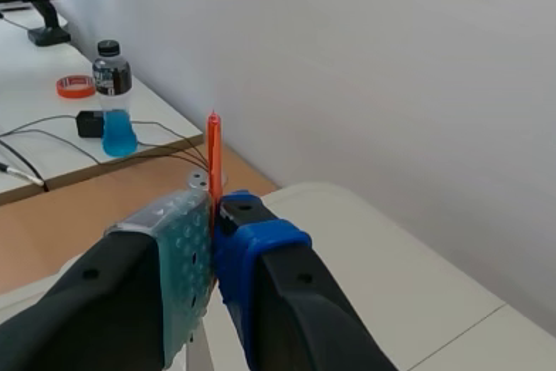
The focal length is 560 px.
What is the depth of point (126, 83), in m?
1.043
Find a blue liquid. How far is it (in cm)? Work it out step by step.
Position in the image: (119, 140)
Endpoints: (119, 110), (119, 155)
Apparent size = 155 - 110 = 45 px
Real size ~ 9.1 cm
Distance from the camera = focal length * real size / apparent size = 560 * 9.1 / 45 = 113.2 cm
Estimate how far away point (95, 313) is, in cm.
8.2
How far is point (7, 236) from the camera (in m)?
0.920
